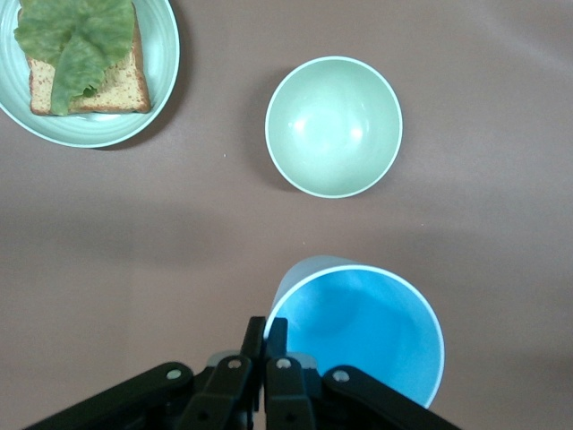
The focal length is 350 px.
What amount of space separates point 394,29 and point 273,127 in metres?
0.178

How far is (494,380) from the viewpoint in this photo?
464 millimetres

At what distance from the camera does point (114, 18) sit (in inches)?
12.90

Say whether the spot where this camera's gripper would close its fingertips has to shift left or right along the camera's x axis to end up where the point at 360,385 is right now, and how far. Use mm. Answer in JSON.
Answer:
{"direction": "right", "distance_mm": 32}

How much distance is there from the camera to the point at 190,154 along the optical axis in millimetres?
387

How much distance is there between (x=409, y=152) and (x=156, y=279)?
0.333 meters

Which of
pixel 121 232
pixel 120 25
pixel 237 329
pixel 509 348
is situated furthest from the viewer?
pixel 509 348

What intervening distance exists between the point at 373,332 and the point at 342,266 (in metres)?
0.073

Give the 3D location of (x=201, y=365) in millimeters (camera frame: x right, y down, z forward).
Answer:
(-110, 184, 433)

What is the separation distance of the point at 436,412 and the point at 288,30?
515 mm

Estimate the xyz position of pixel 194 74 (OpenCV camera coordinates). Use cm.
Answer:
(-10.2, -15.5, 37.2)

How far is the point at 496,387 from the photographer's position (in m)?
0.466

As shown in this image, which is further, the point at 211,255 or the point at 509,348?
the point at 509,348

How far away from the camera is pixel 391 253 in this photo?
1.388 ft

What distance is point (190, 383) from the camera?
110 millimetres

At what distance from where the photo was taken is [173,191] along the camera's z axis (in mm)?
393

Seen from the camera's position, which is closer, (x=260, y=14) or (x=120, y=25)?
(x=120, y=25)

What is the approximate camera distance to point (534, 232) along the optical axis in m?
0.431

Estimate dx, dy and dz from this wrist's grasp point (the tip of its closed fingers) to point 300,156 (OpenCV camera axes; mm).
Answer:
(22, -130, 214)

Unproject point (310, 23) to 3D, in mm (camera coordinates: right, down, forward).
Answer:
(22, -210, 371)

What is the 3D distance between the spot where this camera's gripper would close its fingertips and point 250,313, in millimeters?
269

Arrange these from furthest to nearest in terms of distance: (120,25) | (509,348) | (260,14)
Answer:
(509,348) → (260,14) → (120,25)

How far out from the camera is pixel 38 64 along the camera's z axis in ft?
1.116

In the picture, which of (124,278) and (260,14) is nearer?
(260,14)

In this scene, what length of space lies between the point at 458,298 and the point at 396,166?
0.191 meters

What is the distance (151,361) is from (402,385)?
36.2 centimetres

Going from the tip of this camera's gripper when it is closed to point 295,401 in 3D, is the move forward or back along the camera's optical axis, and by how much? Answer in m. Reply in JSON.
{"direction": "back", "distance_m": 0.073}
